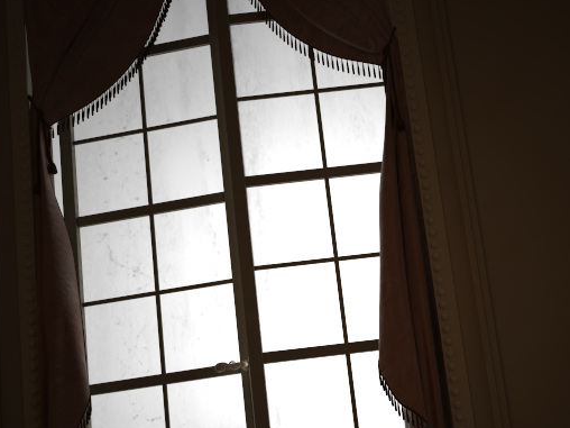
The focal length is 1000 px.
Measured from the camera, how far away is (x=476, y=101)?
315 centimetres

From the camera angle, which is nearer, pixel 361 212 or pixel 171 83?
pixel 361 212

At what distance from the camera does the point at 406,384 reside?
2913 millimetres

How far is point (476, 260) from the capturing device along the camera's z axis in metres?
2.99

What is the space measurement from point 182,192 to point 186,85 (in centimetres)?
41

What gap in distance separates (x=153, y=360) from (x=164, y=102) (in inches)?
37.8

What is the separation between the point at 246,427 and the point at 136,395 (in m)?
0.41

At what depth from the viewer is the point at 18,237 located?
11.2 ft

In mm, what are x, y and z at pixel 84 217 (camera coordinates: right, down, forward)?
(-725, 16, 3691)

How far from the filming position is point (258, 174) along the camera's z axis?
3486mm

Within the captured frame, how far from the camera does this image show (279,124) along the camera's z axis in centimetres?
354

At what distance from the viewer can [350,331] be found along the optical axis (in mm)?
3290

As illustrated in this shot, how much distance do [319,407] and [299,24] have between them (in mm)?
1315

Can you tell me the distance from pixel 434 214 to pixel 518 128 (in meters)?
0.37

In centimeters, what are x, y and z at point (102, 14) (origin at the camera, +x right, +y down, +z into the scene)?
(-64, -70, 364)

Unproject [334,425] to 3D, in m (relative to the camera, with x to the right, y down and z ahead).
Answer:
(0.16, 0.69, 3.19)

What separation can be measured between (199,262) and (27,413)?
30.6 inches

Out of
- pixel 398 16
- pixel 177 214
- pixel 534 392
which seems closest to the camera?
pixel 534 392

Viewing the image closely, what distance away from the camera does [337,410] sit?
3.21 meters

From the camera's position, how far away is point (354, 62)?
3.60 metres

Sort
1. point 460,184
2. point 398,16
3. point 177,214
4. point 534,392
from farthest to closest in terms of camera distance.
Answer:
point 177,214 > point 398,16 > point 460,184 > point 534,392

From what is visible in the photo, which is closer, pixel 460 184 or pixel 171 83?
pixel 460 184

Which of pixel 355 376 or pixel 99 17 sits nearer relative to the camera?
pixel 355 376
